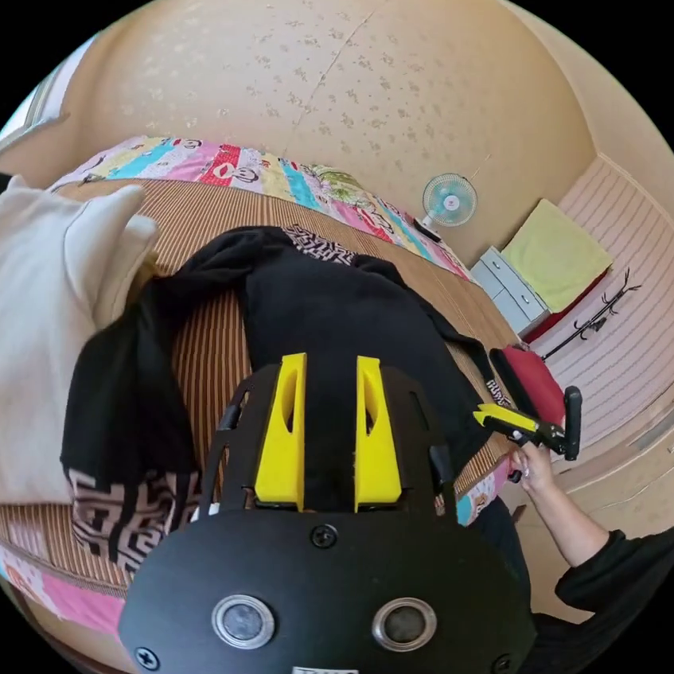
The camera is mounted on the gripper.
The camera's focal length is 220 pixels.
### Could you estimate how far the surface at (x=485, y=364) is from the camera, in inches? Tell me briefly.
The depth of the surface at (x=485, y=364) is 23.1 in.

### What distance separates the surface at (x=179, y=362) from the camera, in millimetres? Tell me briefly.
The z-distance from the camera to the surface at (x=179, y=362) is 229 mm.

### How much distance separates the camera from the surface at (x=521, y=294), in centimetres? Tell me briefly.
The surface at (x=521, y=294) has a depth from the camera of 176.8 cm.

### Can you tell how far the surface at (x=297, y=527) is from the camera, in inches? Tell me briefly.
The distance from the camera to the surface at (x=297, y=527) is 1.7 in.

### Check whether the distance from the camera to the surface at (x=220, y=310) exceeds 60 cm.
No.

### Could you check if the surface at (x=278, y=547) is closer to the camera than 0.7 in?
No.

